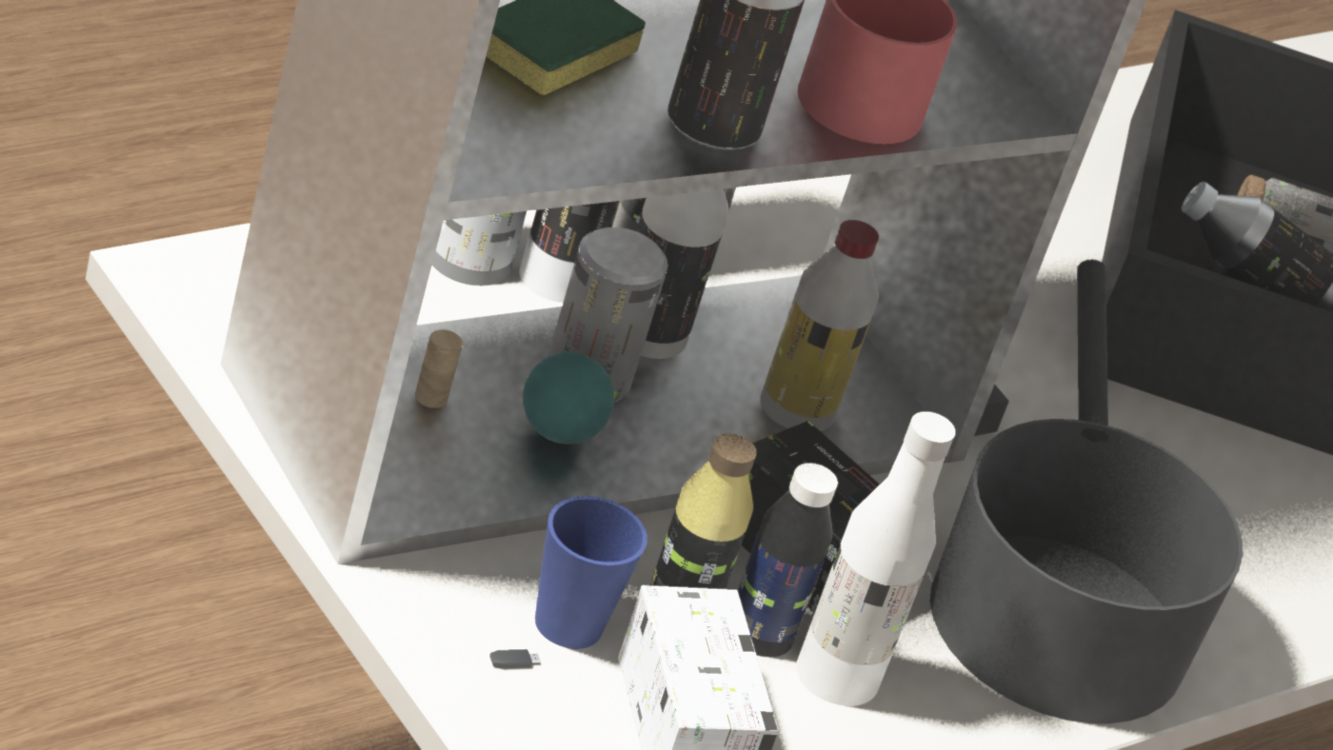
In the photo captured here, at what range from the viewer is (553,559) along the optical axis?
2266 millimetres

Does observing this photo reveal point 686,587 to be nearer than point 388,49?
No

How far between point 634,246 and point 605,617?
30.3cm

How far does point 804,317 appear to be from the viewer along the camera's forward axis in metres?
2.482

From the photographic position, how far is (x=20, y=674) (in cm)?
307.4

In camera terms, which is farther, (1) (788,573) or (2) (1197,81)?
(2) (1197,81)

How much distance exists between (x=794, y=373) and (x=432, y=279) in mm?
297

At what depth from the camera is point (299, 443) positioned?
2.348 meters

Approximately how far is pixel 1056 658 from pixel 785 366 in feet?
1.048

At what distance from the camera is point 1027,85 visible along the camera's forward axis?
7.947 feet

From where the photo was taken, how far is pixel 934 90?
7.825ft

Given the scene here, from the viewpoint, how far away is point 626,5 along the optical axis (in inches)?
93.39

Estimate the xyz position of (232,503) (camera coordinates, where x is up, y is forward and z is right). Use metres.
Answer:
(-0.127, 3.324, -0.428)

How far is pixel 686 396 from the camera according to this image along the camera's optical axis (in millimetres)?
2535

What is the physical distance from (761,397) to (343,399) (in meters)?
0.400

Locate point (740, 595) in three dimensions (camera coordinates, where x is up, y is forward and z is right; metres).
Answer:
(-0.153, 2.341, 0.051)

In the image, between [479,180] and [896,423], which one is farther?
[896,423]

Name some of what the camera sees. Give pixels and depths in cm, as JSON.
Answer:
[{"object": "cup", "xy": [586, 568], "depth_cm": 225.2}]
